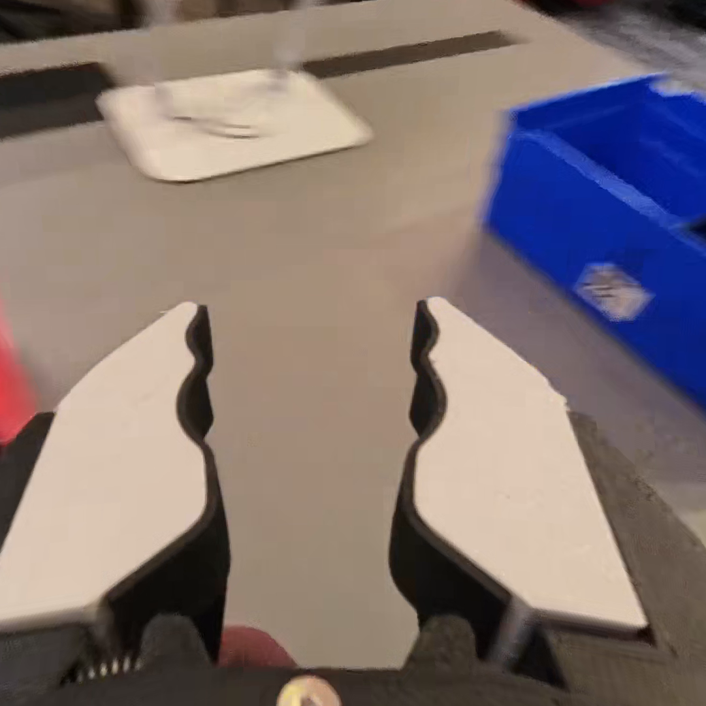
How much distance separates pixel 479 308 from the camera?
0.423m

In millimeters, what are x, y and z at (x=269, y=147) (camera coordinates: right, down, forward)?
(-85, -200, 504)

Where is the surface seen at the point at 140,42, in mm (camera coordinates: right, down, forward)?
(-255, -368, 600)

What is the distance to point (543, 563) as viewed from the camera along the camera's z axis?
0.225 ft

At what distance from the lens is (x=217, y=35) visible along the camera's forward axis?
64.3cm

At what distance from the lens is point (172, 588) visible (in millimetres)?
67

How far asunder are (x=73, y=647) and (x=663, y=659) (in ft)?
0.211

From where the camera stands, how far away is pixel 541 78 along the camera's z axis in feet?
2.357

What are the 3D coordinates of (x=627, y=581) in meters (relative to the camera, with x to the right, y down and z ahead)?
(0.033, 0.028, 0.067)

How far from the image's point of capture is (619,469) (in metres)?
0.083

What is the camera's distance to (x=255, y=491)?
298 mm

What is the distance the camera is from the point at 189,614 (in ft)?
0.239

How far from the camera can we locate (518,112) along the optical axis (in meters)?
0.410

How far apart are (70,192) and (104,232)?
0.058 metres
